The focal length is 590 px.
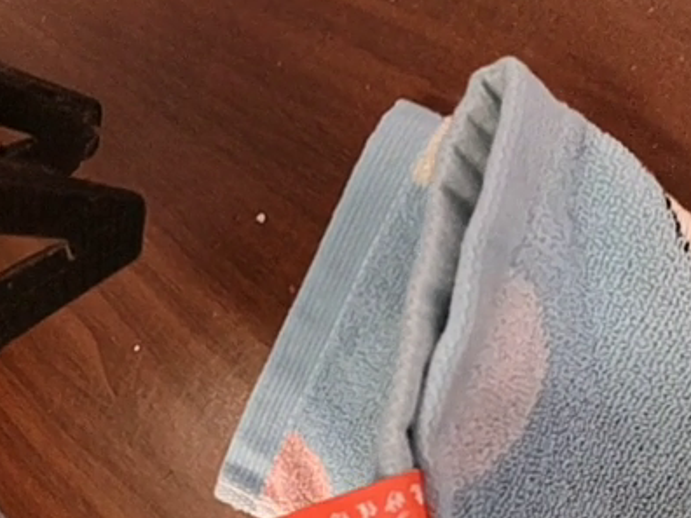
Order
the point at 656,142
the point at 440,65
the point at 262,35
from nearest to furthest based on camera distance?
the point at 656,142
the point at 440,65
the point at 262,35

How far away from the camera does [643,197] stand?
0.111 metres

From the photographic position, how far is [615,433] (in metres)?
0.112

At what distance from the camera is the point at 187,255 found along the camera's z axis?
188mm

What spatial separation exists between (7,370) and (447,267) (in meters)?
0.191

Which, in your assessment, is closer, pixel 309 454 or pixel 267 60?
pixel 309 454

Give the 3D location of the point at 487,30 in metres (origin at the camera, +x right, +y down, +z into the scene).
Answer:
(0.042, -0.069, 0.166)

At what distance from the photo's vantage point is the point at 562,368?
0.372 ft

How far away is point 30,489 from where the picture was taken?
0.659 ft

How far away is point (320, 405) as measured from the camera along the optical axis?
161 millimetres

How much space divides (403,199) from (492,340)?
0.059 m

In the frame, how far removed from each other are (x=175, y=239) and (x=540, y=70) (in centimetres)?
12.5

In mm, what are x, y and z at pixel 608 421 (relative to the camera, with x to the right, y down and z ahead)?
(55, 33, 112)

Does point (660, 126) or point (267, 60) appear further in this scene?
point (267, 60)

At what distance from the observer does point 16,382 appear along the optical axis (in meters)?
0.208

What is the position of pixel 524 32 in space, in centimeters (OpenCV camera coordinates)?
(5.2, -6.8, 16.3)

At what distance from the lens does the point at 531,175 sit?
0.365 feet

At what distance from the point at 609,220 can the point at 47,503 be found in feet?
0.708

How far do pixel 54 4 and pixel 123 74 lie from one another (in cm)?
6.8

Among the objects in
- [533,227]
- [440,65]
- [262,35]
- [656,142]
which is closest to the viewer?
[533,227]

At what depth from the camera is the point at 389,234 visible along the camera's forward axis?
15.8cm

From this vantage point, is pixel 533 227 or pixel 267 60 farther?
pixel 267 60

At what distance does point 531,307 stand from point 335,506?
6.0 centimetres
